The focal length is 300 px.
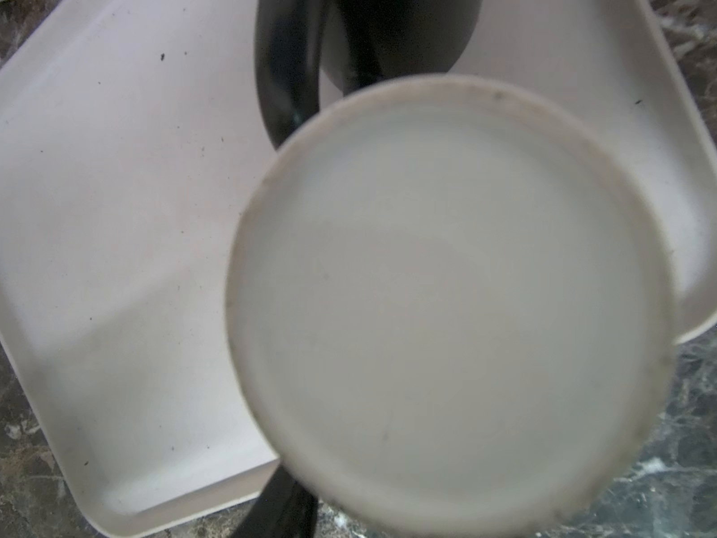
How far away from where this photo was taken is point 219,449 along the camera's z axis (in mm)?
190

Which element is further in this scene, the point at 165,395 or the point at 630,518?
the point at 165,395

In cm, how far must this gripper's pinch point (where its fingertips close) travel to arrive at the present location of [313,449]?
4.6

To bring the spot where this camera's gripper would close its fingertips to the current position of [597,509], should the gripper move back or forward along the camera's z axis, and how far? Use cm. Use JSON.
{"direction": "forward", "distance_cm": 4.2}

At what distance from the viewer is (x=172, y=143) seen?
0.174 meters

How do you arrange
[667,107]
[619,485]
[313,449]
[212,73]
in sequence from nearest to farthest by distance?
1. [313,449]
2. [667,107]
3. [619,485]
4. [212,73]

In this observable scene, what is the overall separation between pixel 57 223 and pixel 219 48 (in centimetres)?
15.1

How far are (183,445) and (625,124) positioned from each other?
0.282m

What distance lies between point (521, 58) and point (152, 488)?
313 mm

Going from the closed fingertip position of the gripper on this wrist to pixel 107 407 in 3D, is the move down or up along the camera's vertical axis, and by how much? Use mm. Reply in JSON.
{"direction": "down", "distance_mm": 36}

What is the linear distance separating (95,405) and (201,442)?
3.29 inches

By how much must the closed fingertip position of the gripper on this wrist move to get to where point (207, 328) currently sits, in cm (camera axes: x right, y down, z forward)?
(-9.3, -1.7, 8.8)

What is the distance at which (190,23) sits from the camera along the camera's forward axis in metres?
0.163

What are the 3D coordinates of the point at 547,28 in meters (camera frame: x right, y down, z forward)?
(0.078, -0.093, 0.118)

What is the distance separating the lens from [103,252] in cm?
19.7

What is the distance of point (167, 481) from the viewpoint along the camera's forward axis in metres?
0.204

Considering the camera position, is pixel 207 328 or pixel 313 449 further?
pixel 207 328

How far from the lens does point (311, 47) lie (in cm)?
6.8

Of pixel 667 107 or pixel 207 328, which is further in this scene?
pixel 207 328

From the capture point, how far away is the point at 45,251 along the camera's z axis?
209 mm

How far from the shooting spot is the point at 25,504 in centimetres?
25.2

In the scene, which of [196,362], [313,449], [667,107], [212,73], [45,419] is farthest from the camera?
[45,419]

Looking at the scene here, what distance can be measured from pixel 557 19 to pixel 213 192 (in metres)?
0.179

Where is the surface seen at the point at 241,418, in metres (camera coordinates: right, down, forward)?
(-0.069, 0.083, 0.183)

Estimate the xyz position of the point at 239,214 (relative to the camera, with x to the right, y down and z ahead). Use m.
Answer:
(-0.064, -0.028, 0.167)

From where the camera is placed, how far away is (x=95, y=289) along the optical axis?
0.663 ft
